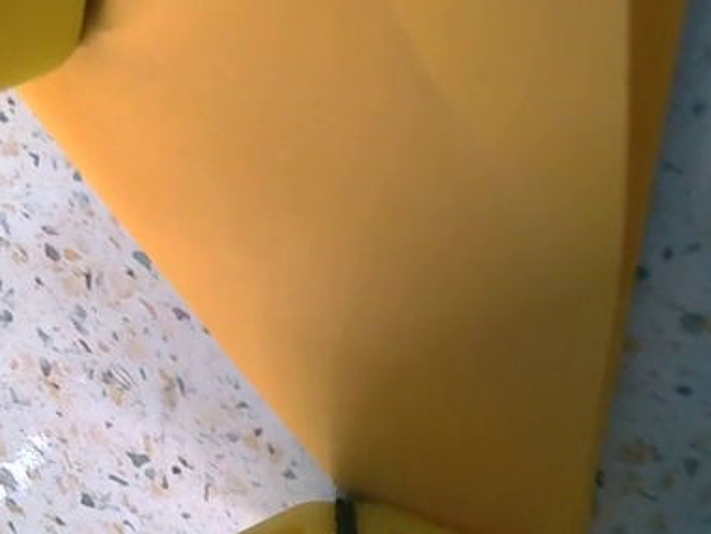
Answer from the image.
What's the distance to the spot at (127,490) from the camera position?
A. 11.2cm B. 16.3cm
A
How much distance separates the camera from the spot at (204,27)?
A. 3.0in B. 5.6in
A
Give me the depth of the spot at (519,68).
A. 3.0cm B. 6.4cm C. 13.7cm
B
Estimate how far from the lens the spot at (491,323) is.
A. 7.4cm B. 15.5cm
A
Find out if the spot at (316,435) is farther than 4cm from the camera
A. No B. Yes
B
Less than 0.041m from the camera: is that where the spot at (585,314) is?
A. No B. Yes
A
